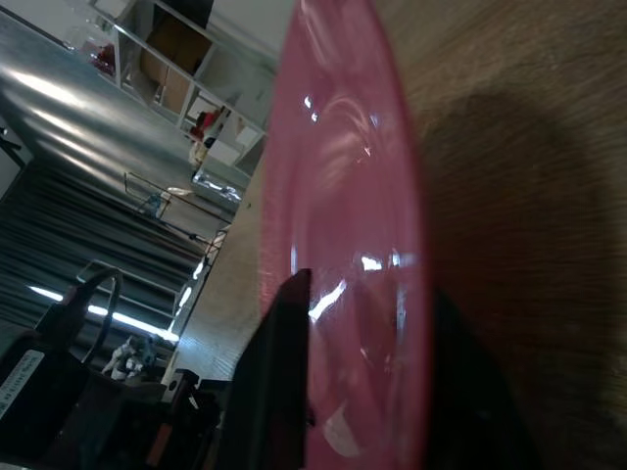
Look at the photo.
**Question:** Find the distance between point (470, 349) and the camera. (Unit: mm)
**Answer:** 74mm

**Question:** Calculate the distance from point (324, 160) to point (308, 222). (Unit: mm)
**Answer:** 33mm

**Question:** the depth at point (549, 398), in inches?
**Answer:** 3.8in

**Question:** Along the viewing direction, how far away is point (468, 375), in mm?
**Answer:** 70mm

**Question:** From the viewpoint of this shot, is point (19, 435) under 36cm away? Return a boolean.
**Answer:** True

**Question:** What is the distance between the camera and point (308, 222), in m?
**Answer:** 0.198m

